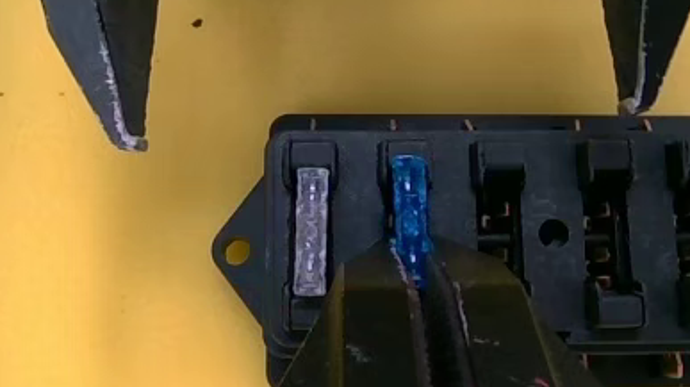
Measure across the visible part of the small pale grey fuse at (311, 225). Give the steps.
Physical size ≈ 1.9 cm
Opposite edges: (309, 296), (313, 168)
Size in pixels = sqrt((313 - 309)^2 + (296 - 168)^2) = 128 px
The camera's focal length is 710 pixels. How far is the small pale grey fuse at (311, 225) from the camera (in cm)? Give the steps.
Depth = focal length * physical size / size in pixels = 710 * 1.9 / 128 = 10.5 cm
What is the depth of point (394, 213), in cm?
10.7
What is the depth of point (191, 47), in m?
0.137
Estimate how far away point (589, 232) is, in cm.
11.5
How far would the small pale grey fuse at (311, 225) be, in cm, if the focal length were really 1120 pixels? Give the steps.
Depth = focal length * physical size / size in pixels = 1120 * 1.9 / 128 = 16.6 cm
